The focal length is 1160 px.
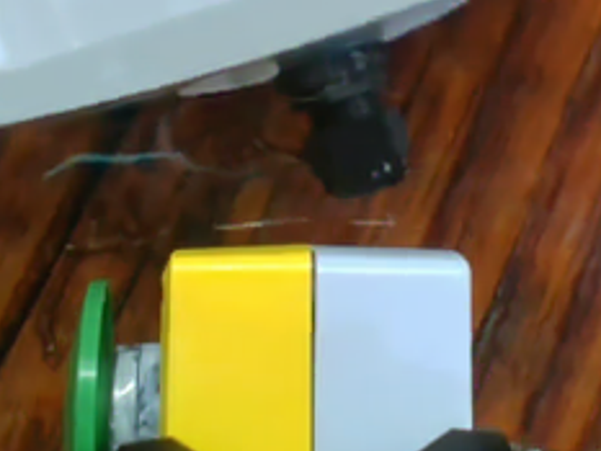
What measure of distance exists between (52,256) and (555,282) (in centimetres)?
15.2

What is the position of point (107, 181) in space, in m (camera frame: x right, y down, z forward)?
(-0.058, -0.013, 0.352)

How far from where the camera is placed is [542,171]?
0.35m

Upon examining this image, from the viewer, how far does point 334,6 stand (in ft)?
0.83

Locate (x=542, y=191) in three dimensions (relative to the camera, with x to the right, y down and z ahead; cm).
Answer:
(7.4, -1.0, 35.3)

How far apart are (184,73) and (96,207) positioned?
0.349 ft

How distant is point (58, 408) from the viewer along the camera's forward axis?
1.176 ft

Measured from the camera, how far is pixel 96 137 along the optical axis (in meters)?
0.35

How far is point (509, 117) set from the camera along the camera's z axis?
1.151 feet

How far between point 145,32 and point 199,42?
12 mm

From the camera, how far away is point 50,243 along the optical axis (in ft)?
1.16

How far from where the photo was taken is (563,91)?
13.79 inches

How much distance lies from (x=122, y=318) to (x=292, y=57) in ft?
0.41

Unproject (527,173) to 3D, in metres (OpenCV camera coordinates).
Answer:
(0.069, -0.016, 0.353)

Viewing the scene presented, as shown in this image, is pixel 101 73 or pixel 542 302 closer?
pixel 101 73

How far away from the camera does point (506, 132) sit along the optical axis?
0.35 m

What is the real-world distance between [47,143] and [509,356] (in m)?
0.15

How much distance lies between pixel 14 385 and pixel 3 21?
129mm

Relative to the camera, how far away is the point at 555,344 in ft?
1.17
